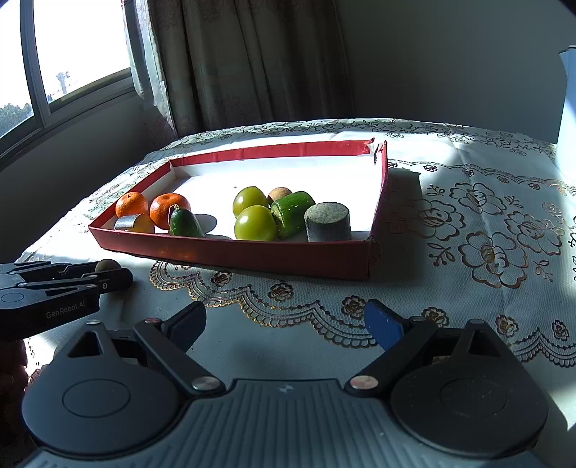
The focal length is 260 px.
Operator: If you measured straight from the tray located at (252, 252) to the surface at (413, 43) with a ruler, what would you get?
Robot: ~1171 millimetres.
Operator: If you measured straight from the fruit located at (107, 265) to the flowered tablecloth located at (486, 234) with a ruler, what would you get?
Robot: ~337 millimetres.
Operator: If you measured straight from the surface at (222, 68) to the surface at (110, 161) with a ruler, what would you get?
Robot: ~484 millimetres.
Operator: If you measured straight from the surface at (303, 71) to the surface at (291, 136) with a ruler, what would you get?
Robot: ~729 millimetres.
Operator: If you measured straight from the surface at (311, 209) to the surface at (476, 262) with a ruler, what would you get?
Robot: ~136 millimetres.
